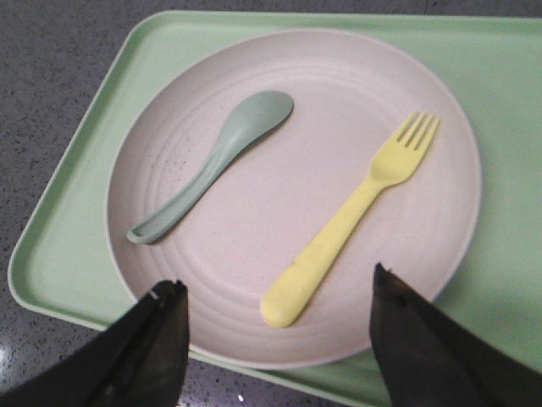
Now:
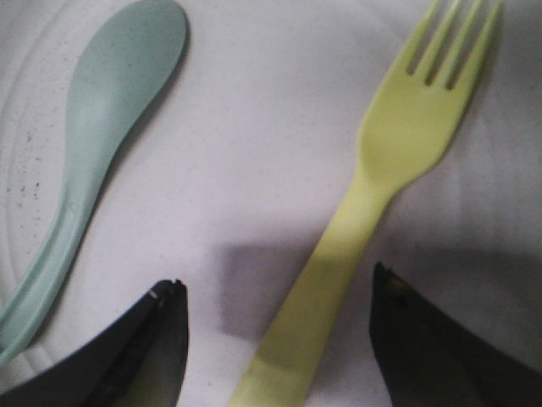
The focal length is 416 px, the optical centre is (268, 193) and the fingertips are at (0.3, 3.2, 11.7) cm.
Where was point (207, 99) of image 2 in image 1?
[294, 137]
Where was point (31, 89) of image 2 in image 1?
[198, 116]
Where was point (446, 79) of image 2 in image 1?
[414, 146]
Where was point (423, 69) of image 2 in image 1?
[404, 141]
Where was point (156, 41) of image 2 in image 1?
[276, 108]
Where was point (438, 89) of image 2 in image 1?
[410, 149]
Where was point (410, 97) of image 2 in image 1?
[396, 150]
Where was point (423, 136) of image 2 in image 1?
[401, 167]
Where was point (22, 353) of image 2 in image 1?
[148, 245]
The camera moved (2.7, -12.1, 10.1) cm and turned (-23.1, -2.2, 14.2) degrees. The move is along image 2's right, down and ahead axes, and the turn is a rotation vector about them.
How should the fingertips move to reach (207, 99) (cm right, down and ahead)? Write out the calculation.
In image 1: (294, 137)
Lens distortion: small
Without the rotation = (294, 137) rotated by (23.1, 2.2, -14.2) degrees = (275, -61)
Disparity in y = -61 − 99 = -160 px
Pixels from centre = -61 − 193 = -254 px
Depth = (focal length × move down − pixels from centre × move ahead) ÷ disparity = (416 × (-12.1) − (-254) × 10.1) ÷ (-160) = (-5033.6 − (-2565.4)) ÷ (-160) = -2468.2 ÷ (-160) = 15.4 cm
Right of the camera = (x − centre x) × depth ÷ focal length = (207 − 268) × 15.4 ÷ 416 = -2.3 cm
Down from the camera = (y − centre y) × depth ÷ focal length = (99 − 193) × 15.4 ÷ 416 = -3.5 cm
Offset = (right, down, depth) − fingertips = (-2.3, -3.5, 15.4) − (0.3, 3.2, 11.7) = (-2.6, -6.7, 3.7) cm
Is that point where the fingertips would close? no
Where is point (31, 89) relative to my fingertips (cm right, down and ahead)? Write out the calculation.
In image 1: (198, 116)
Lens distortion: small
Without the rotation = (198, 116) rotated by (23.1, 2.2, -14.2) degrees = (162, -57)
Disparity in y = -57 − 89 = -146 px
Pixels from centre = -57 − 193 = -250 px
Depth = (focal length × move down − pixels from centre × move ahead) ÷ disparity = (416 × (-12.1) − (-250) × 10.1) ÷ (-146) = (-5033.6 − (-2525)) ÷ (-146) = -2508.6 ÷ (-146) = 17.2 cm
Right of the camera = (x − centre x) × depth ÷ focal length = (31 − 268) × 17.2 ÷ 416 = -9.8 cm
Down from the camera = (y − centre y) × depth ÷ focal length = (89 − 193) × 17.2 ÷ 416 = -4.3 cm
Offset = (right, down, depth) − fingertips = (-9.8, -4.3, 17.2) − (0.3, 3.2, 11.7) = (-10.1, -7.5, 5.5) cm
Is that point where the fingertips would close? no
